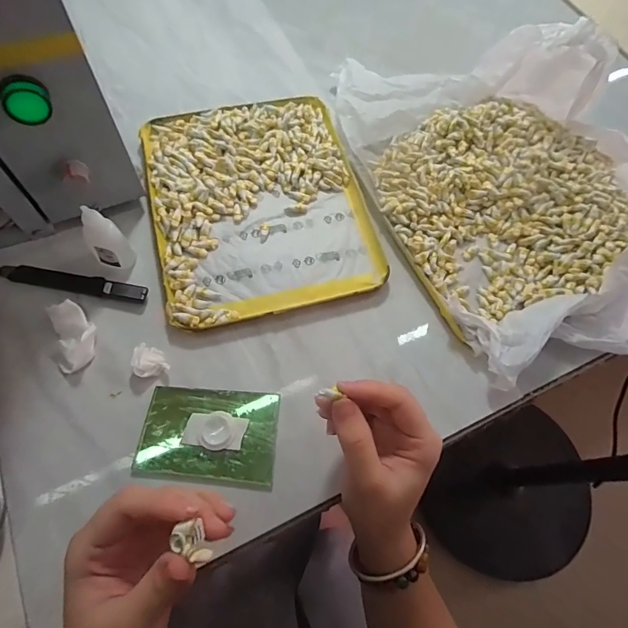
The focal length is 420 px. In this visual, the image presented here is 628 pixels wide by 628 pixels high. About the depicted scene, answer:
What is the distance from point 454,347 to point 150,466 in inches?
10.57

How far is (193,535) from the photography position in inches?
8.11

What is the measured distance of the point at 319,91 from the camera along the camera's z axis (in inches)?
19.33

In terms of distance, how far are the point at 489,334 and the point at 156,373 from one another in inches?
11.10

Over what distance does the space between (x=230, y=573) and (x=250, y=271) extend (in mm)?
310

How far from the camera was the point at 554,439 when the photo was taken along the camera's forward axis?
1.053 metres

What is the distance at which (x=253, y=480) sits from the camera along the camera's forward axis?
31.7 cm

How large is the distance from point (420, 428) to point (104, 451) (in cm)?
23.8

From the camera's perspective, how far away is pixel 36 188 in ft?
1.126

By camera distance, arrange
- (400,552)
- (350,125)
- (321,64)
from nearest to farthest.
(400,552), (350,125), (321,64)

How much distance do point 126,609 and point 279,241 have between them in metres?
0.296

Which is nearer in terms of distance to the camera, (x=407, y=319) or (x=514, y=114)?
(x=407, y=319)

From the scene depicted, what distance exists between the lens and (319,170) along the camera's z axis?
426 mm

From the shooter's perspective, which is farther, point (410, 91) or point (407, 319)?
point (410, 91)

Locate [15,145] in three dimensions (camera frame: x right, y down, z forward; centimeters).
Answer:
(-22.0, -12.4, 30.2)

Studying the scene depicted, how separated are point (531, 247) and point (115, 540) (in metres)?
0.415

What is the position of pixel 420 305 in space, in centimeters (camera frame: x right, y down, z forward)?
(9.8, -0.8, 38.7)

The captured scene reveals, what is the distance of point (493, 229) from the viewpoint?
0.421m

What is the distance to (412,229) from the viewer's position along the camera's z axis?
15.83 inches

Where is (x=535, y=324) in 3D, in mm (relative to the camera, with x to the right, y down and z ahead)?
(190, 9, 365)

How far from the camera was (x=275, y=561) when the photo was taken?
1.465 feet

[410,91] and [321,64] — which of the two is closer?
[410,91]

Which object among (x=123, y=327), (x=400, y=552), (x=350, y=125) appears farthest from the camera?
(x=350, y=125)
